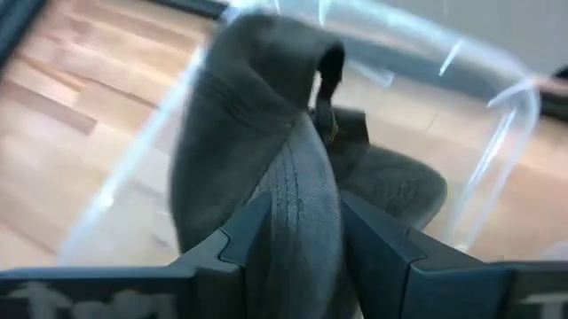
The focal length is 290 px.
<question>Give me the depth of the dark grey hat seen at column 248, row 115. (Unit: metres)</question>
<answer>Around 0.150 metres</answer>
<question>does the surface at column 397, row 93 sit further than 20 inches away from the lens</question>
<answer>No</answer>
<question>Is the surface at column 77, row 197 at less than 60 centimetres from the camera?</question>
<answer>Yes</answer>
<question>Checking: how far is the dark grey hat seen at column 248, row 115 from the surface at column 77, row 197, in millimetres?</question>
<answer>Around 321 millimetres</answer>
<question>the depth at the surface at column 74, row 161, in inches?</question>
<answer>Around 14.5 inches</answer>
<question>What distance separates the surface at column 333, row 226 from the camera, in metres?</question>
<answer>Around 0.099 metres</answer>
